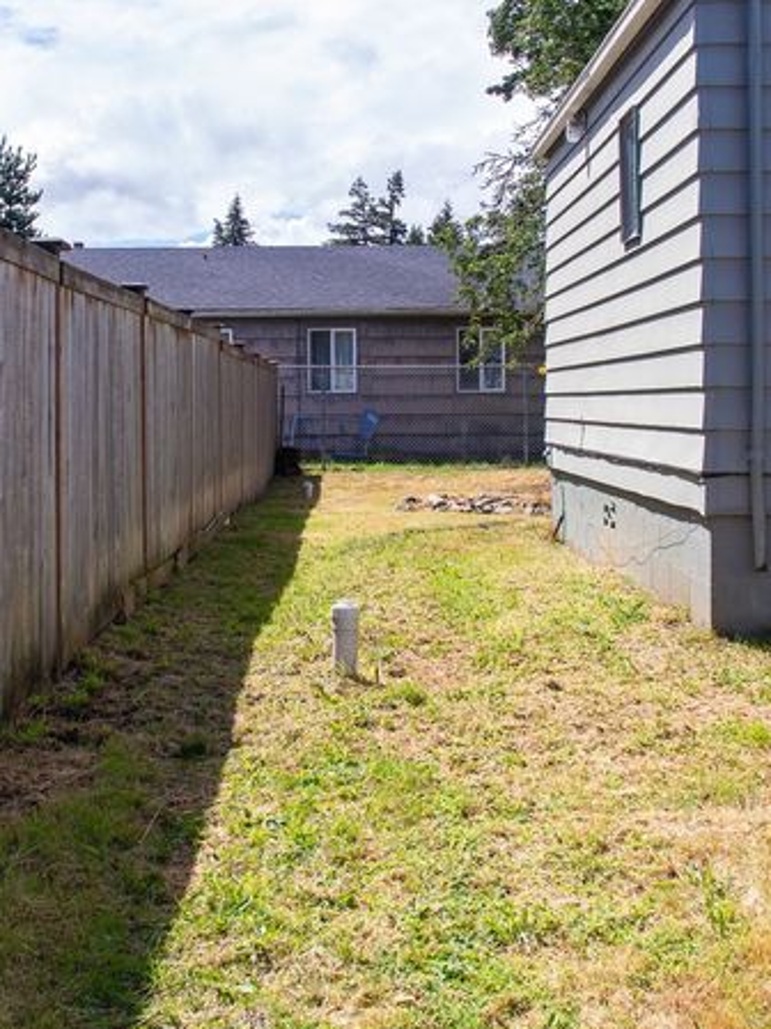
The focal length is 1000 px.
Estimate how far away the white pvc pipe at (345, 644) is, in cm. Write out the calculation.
Opposite edges: (345, 600), (345, 677)
True size ≈ 33.8 cm
Size in pixels = 677 - 600 = 77 px
Depth = focal length · true size / size in pixels = 1000 · 33.8 / 77 = 439.0 cm
